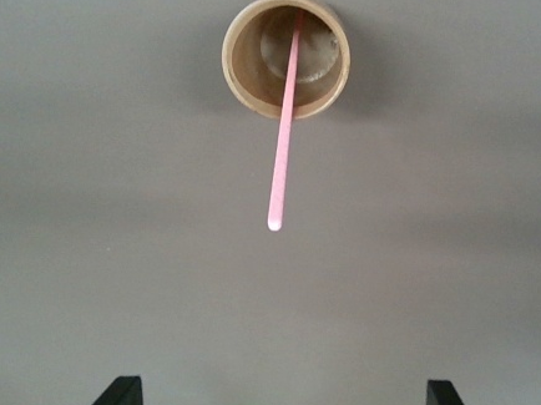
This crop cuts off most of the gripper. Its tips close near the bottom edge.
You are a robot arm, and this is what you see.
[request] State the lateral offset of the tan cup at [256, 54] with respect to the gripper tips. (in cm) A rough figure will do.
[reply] Seen from the wrist camera, the tan cup at [256, 54] is offset from the fingertips by 4 centimetres to the left.
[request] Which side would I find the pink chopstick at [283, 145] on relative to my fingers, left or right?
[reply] To line up with the pink chopstick at [283, 145], the gripper must shift left.
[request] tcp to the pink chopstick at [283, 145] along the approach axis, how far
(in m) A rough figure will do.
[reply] Only counting the approach direction, the pink chopstick at [283, 145] is forward of the fingertip plane by 0.16 metres.
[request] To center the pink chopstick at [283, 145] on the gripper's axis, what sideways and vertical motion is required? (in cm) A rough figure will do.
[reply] Aligning the claw with the pink chopstick at [283, 145] in the gripper's frame takes 1 centimetre to the left and 9 centimetres up.
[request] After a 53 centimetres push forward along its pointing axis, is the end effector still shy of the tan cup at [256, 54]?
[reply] Nope.
